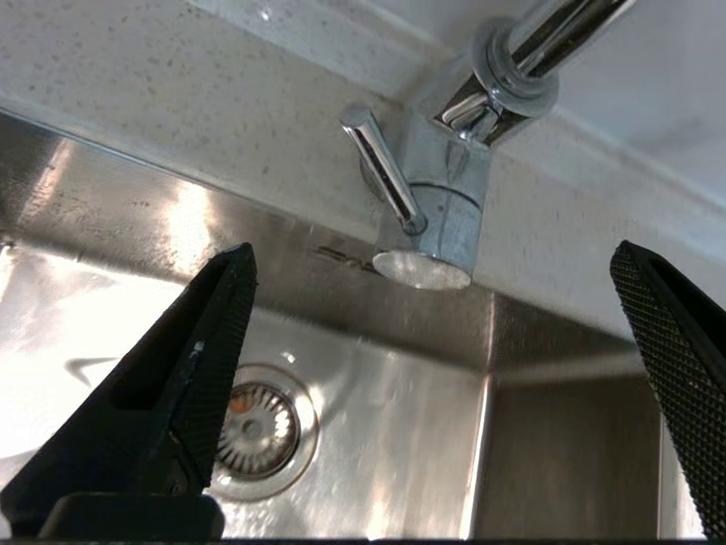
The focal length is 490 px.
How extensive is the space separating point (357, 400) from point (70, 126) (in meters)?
0.342

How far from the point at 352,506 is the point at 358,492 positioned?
0.013 m

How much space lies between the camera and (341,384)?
1.612 ft

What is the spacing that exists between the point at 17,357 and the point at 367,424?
30.3 cm

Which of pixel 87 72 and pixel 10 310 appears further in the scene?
pixel 10 310

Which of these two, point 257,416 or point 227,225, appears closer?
point 227,225

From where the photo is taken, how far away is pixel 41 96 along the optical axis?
0.847 ft

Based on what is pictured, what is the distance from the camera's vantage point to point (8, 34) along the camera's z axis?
0.846 feet

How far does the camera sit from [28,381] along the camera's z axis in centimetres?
40.3

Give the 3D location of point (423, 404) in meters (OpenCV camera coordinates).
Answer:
(0.064, 0.140, 0.520)

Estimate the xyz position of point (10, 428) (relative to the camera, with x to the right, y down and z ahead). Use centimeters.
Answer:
(-27.0, 12.0, 39.2)

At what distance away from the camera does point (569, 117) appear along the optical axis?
0.334 meters

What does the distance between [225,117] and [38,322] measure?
25.5 centimetres

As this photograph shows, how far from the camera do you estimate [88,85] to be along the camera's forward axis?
26.8cm

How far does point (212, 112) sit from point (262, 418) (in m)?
0.280

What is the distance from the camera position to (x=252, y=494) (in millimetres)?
439

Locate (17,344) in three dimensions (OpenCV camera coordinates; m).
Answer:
(-0.274, 0.057, 0.406)

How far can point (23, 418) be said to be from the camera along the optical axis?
396mm

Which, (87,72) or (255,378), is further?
(255,378)

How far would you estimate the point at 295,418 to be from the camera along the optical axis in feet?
1.532

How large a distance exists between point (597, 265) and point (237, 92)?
0.982ft
